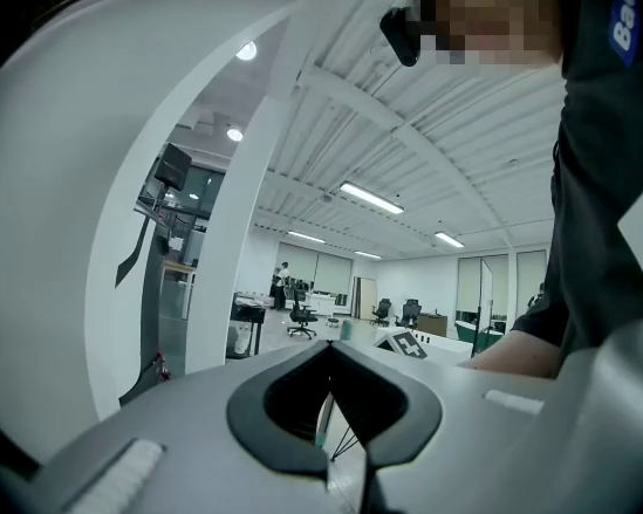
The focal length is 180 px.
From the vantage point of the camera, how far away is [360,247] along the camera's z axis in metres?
5.504

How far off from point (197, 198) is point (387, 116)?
6.960 metres

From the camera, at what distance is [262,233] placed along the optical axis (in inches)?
240.69

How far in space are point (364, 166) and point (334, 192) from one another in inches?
36.75

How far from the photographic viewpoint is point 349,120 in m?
1.576

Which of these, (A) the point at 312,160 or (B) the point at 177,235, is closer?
(A) the point at 312,160

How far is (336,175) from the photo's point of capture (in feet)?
8.659

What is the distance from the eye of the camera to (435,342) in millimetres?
2015

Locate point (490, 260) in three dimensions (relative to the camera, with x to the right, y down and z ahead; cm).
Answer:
(455.0, 10.8, 362.9)

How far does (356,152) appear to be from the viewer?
6.831 ft

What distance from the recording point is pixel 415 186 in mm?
2496

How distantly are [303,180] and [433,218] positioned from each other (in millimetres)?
2787

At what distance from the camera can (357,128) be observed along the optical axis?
5.540 feet

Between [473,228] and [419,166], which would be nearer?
[419,166]

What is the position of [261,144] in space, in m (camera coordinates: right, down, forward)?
(-0.448, -0.836, 1.143)

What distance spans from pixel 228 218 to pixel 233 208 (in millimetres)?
69

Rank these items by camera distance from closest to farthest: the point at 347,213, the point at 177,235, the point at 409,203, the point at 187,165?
the point at 187,165, the point at 409,203, the point at 347,213, the point at 177,235

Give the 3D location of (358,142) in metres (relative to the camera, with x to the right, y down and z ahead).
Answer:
(0.451, -1.407, 1.893)

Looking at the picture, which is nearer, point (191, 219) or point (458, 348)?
point (458, 348)

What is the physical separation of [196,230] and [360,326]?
6.588m

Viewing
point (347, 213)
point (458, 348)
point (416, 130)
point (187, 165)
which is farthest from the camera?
point (347, 213)

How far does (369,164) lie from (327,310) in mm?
4975

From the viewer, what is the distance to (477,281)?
3.773 m
